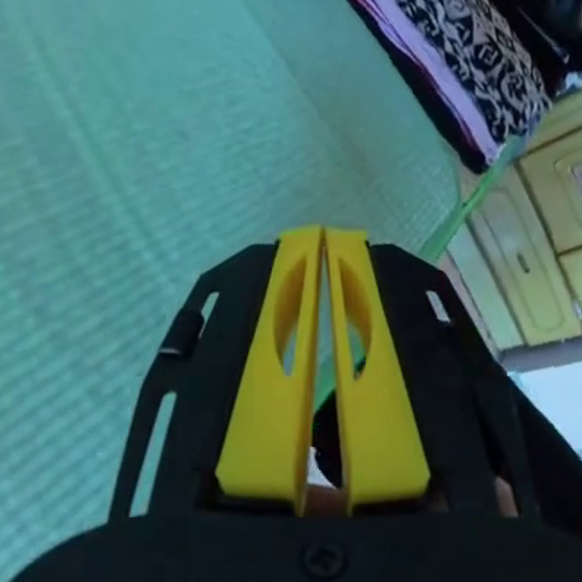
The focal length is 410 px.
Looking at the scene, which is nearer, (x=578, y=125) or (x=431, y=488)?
(x=431, y=488)

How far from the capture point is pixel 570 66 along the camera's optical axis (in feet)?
2.631

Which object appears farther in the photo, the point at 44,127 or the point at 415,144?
the point at 415,144

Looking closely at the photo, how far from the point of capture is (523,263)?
1.646 metres

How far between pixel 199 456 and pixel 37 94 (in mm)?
287

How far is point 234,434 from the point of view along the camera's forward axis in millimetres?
73

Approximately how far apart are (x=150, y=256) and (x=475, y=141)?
57.0 cm

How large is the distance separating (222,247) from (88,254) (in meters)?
0.099

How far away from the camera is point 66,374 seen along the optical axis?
8.52 inches

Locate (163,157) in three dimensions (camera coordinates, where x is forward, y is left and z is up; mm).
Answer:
(293, 97, 98)

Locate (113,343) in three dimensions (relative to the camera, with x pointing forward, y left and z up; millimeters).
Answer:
(239, 107, -33)

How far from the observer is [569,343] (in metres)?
1.687

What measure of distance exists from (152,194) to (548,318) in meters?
1.949

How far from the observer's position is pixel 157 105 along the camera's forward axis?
11.79 inches

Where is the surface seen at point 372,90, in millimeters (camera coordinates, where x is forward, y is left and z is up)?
(510, -108, 272)

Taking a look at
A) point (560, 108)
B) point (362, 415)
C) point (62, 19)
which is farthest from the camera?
point (560, 108)

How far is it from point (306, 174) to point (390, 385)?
330 mm

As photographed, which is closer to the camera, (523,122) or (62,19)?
(62,19)

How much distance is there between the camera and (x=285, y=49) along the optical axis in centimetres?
41.9

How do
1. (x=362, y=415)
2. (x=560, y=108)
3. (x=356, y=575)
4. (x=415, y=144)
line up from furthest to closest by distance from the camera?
(x=560, y=108) > (x=415, y=144) > (x=362, y=415) > (x=356, y=575)

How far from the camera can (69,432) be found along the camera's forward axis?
8.16 inches

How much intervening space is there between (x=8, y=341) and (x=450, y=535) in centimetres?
23.4

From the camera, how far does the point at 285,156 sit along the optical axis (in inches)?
14.59
